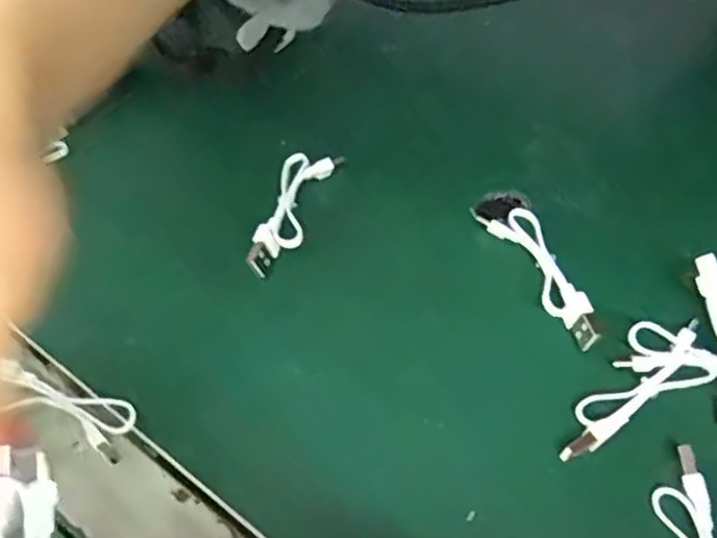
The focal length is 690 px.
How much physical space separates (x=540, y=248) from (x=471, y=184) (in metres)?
0.06

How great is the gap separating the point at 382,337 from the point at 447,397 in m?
0.04

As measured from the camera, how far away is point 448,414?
294 millimetres

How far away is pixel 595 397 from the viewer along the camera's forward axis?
28.0 centimetres

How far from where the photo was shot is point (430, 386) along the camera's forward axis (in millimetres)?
302

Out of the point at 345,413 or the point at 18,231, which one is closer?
the point at 18,231

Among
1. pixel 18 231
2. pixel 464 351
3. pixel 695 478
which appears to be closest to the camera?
pixel 18 231

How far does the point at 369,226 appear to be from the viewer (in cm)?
34.4

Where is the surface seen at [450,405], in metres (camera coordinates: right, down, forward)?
(0.040, 0.058, 0.296)

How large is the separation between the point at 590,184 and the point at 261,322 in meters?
0.18

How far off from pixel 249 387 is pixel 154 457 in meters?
0.05

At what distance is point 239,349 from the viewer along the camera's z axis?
313mm

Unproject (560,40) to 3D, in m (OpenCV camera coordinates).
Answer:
(0.116, -0.131, 0.396)

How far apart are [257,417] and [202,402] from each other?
0.03 meters

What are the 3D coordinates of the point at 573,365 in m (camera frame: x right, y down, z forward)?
(0.092, 0.041, 0.294)

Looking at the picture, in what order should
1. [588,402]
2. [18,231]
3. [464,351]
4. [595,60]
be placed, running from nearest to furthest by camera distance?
1. [18,231]
2. [588,402]
3. [464,351]
4. [595,60]

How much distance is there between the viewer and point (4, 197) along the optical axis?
19.6 cm

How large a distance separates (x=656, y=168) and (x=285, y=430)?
23.2 centimetres

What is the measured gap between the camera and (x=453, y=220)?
1.120 feet

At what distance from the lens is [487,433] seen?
285 millimetres

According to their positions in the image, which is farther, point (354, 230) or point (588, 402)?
point (354, 230)

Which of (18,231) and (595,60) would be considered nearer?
(18,231)

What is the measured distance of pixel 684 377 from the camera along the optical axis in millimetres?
283
